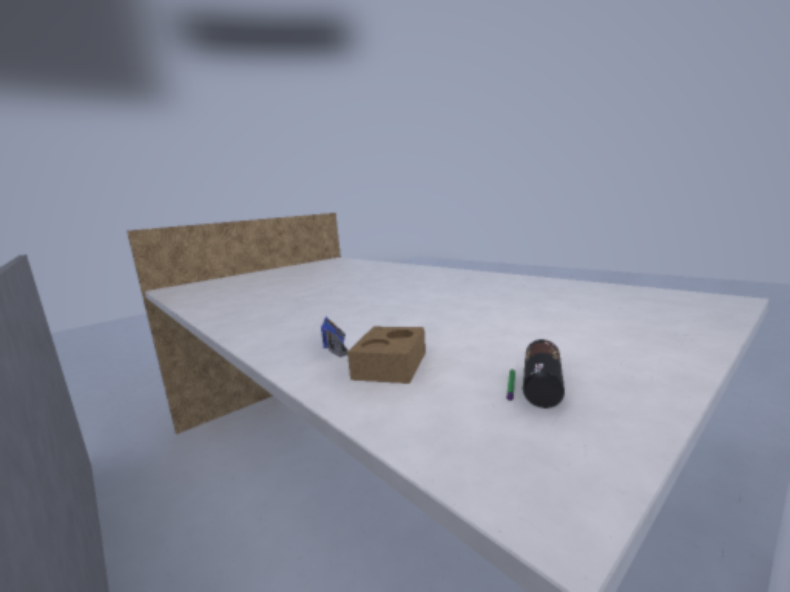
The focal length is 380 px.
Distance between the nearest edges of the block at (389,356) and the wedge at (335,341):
1.7 in
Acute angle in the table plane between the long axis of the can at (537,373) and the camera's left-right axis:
70 degrees
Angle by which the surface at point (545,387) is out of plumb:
0 degrees
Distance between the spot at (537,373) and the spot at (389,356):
8.9 in
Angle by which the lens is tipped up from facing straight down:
76 degrees
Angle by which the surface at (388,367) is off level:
90 degrees
